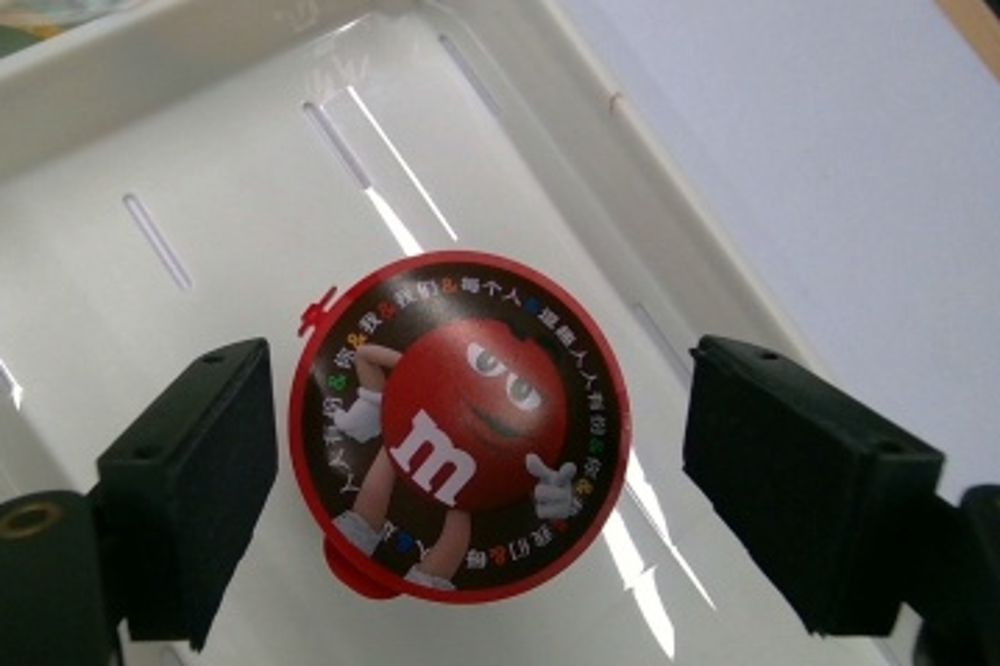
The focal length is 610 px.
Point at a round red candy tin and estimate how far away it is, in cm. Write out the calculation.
Pixel: (461, 422)
Edges: (459, 252), (459, 600)
Apparent size = 600 - 252 = 348 px
True size: about 6.3 cm
Depth = focal length * true size / apparent size = 610 * 6.3 / 348 = 11.0 cm
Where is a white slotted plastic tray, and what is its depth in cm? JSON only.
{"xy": [121, 82], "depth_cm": 17.1}
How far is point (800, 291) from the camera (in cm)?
22.5
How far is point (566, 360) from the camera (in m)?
0.115
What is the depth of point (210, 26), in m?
0.173
